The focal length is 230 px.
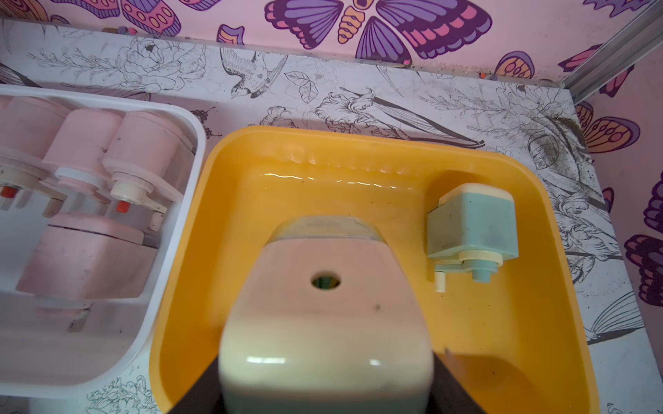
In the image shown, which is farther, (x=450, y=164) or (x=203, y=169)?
(x=450, y=164)

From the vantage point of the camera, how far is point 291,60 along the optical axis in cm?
38.1

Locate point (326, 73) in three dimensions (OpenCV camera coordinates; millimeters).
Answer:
(1, -195, 375)

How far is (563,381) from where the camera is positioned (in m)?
0.201

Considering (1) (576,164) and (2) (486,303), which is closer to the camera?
(2) (486,303)

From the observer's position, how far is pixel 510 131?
1.165ft

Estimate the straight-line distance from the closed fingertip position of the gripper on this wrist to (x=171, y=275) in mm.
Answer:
162

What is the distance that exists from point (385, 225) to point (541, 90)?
0.358m

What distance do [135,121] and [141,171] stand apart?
1.83 inches

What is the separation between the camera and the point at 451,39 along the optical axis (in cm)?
37.3

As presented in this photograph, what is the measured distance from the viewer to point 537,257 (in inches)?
9.33

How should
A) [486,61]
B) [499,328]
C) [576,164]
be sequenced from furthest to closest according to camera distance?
[486,61] > [576,164] > [499,328]

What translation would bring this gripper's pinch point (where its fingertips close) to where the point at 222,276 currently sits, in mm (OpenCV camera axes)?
(-115, 26, 164)

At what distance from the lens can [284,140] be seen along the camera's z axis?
0.860ft

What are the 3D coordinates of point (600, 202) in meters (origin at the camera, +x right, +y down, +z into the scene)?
(0.381, -0.001, 0.322)

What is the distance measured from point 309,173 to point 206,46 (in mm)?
279

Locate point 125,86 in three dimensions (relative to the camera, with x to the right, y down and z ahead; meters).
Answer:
(-0.302, -0.163, 0.349)

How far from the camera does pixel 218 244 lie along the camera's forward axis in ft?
0.840

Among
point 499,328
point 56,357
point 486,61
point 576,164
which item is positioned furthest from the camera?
point 486,61

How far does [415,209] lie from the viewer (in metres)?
0.301

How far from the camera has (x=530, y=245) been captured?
247 millimetres

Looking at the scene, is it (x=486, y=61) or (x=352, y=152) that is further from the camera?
(x=486, y=61)

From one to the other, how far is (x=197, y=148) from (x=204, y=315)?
15.8 cm

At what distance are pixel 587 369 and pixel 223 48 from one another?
0.560 metres

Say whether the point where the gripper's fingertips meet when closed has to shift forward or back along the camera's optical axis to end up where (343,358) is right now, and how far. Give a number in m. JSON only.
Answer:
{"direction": "back", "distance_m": 0.040}

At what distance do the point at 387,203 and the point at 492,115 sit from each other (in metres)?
0.229

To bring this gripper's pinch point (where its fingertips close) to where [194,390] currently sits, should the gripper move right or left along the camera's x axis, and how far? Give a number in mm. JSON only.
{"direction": "left", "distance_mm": 31}
